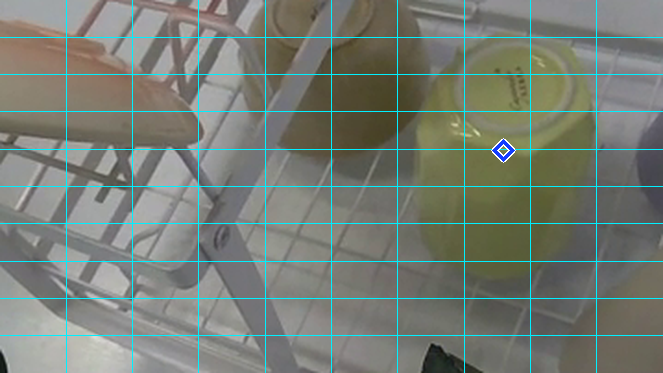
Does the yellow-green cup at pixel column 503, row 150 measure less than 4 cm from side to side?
No
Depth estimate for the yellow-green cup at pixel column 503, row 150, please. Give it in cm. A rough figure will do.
29 cm
